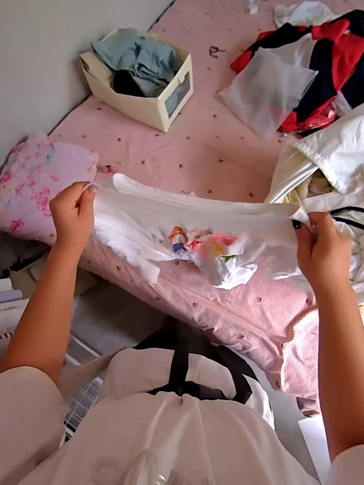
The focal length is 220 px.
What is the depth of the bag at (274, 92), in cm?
91.3
